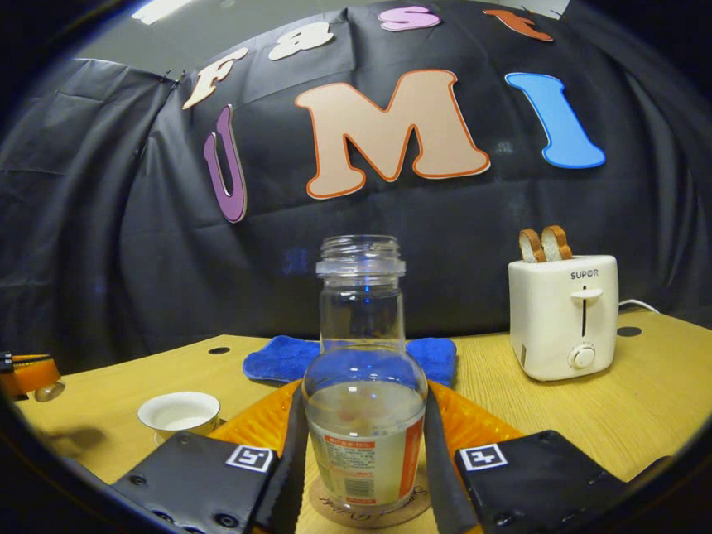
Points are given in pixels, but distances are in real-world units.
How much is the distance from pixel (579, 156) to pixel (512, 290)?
378 mm

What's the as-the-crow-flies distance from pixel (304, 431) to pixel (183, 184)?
990 mm

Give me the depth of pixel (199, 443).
65 mm

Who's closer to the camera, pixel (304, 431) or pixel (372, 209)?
pixel (304, 431)

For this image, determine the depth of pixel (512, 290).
427 mm

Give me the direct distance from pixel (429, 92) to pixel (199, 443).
697 mm

